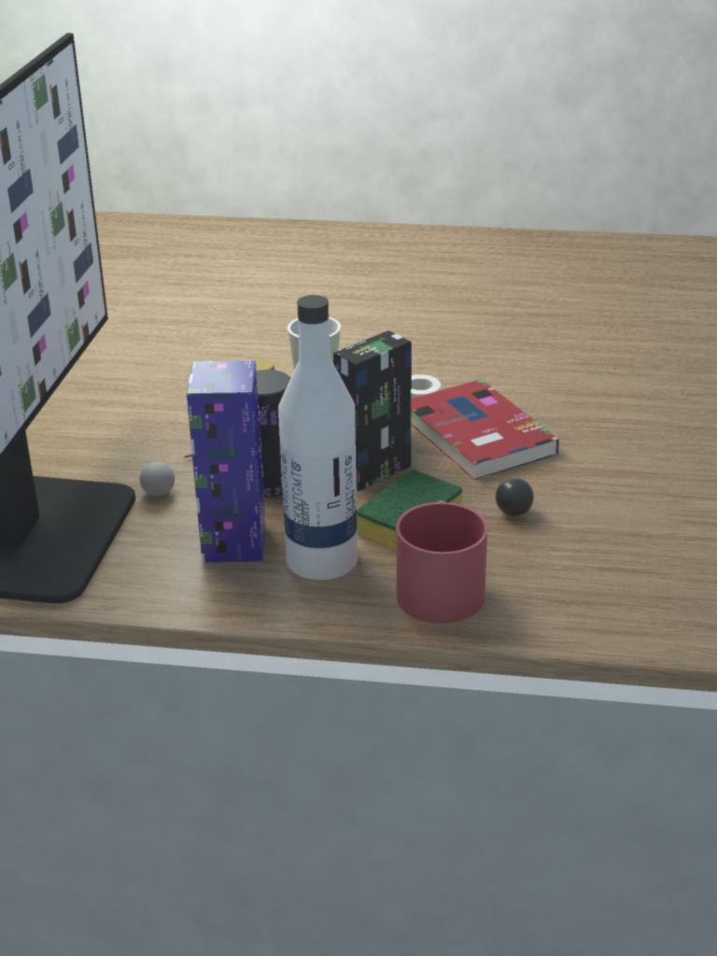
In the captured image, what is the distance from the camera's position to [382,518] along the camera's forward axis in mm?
1523

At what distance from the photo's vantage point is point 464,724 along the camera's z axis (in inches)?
43.66

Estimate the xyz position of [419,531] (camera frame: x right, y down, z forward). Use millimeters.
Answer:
(63, 55, 1459)

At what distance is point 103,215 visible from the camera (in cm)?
234.9

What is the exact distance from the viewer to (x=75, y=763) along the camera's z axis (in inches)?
46.98

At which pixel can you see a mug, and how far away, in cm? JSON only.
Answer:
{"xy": [441, 573], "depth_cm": 138.6}

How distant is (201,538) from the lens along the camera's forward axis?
58.86 inches

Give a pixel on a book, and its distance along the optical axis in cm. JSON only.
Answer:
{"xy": [481, 429], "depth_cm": 169.6}

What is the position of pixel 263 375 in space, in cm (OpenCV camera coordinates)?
(-10.5, -11.4, 158.1)

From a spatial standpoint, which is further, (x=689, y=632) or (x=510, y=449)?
(x=510, y=449)

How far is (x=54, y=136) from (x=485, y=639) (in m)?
0.692

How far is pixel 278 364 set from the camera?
189.2 centimetres

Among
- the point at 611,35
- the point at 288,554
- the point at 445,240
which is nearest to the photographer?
the point at 288,554

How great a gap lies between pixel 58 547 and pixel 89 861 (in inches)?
15.14

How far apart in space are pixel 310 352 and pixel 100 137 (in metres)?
1.086

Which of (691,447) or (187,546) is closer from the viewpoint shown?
(187,546)

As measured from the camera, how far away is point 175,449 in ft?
5.613

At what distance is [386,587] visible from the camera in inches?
57.88

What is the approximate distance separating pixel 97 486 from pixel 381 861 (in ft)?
2.014
